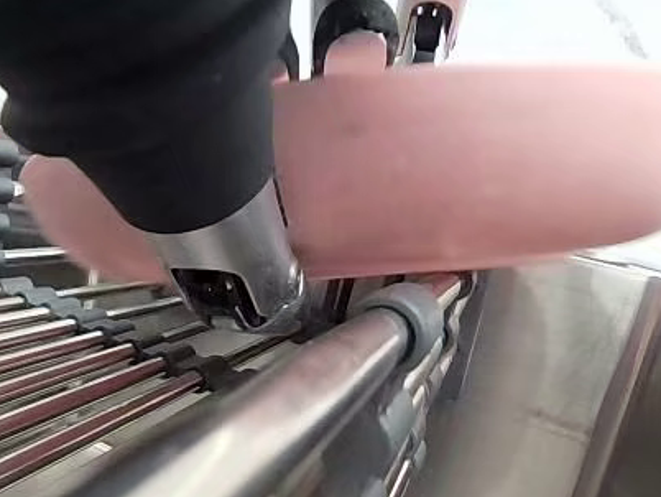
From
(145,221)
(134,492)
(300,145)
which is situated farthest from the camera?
(300,145)

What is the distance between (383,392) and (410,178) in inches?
1.54

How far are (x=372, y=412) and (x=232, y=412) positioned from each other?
0.039 m

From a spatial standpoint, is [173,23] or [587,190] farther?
[587,190]

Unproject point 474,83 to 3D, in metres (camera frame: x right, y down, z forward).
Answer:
(0.026, -0.030, 0.093)

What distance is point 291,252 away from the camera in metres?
0.095

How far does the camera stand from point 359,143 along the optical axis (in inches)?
3.63

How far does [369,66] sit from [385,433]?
0.084 m

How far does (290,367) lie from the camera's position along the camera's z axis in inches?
2.78

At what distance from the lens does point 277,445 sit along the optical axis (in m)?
0.057

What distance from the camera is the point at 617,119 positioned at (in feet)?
0.315

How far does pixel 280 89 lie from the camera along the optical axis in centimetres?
9.4

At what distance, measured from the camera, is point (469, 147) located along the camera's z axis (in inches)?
3.69

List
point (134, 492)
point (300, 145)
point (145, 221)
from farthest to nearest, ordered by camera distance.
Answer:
point (300, 145) → point (145, 221) → point (134, 492)

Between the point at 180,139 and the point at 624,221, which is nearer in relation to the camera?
the point at 180,139

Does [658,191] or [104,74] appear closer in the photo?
[104,74]

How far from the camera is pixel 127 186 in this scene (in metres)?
0.060

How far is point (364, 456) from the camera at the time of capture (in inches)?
3.58

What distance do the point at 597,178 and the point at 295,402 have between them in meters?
0.071

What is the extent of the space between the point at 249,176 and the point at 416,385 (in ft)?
0.200

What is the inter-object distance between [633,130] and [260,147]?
70 mm

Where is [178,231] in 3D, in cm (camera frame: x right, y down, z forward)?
(-2.2, -0.2, 7.0)

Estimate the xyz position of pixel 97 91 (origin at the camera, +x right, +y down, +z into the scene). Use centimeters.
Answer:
(-2.4, -1.6, 4.8)
